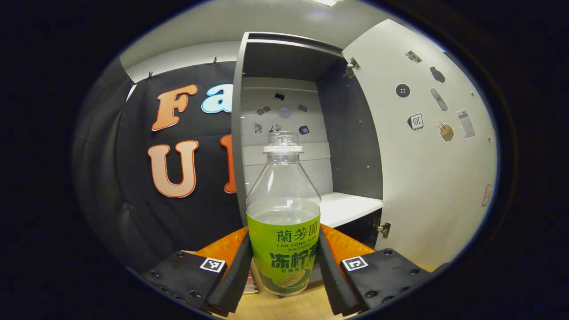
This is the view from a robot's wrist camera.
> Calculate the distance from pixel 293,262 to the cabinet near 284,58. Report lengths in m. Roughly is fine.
0.59 m
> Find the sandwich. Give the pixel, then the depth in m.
Not in view
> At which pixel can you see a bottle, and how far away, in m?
283,222, 0.09 m
